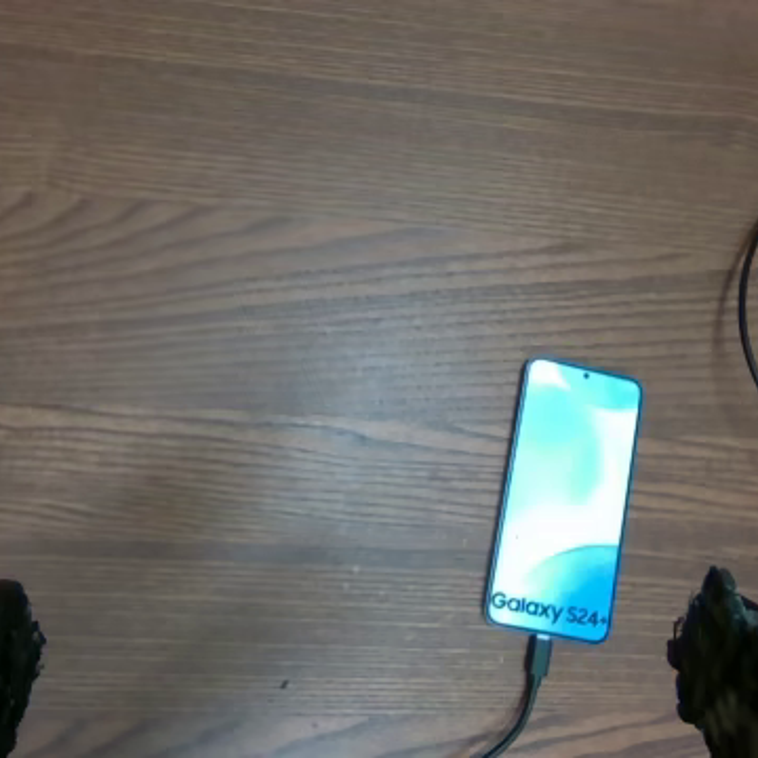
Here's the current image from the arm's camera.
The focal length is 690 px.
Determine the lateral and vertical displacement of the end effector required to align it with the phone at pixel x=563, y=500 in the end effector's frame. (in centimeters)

11.3 centimeters to the right, 16.8 centimeters down

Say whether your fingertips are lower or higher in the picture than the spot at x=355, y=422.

Lower

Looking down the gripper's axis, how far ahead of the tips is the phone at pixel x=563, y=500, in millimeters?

Around 259 millimeters

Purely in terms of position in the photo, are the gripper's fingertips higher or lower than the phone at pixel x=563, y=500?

Lower

